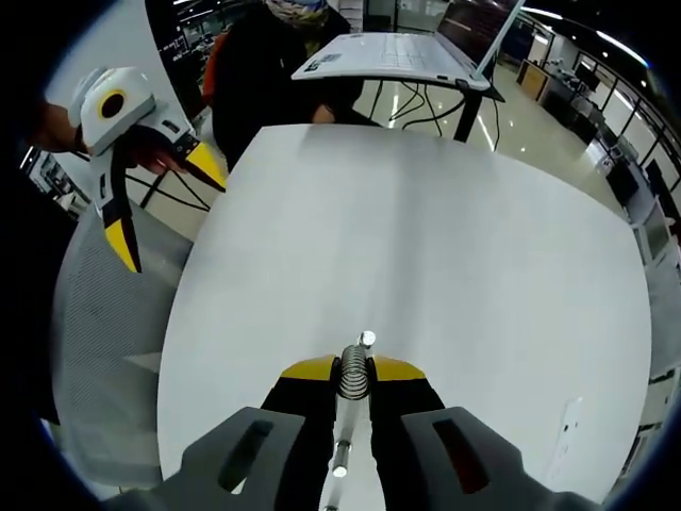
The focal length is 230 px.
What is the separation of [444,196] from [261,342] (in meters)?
0.30

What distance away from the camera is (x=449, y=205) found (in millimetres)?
282

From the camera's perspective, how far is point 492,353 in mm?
201

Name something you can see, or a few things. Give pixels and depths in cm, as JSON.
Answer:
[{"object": "spring", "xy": [353, 375], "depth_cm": 10.2}]

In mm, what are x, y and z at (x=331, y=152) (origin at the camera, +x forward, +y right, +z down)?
(331, -29, -171)

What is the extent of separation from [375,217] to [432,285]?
4.26 inches

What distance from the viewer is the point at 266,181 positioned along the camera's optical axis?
0.31 metres

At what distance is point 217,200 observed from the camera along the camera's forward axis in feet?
0.98

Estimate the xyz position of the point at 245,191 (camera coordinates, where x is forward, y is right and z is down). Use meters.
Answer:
(0.304, -0.157, -0.104)

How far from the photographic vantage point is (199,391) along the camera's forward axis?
18.8 cm

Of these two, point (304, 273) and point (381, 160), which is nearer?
point (304, 273)

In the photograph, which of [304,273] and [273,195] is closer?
[304,273]

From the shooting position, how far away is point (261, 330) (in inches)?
8.69

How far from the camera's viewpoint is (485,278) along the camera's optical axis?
0.24m

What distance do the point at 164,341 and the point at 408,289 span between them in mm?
322

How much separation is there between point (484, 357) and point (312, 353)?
0.19m

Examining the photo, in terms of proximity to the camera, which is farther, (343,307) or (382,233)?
(382,233)

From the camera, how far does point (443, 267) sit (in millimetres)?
246
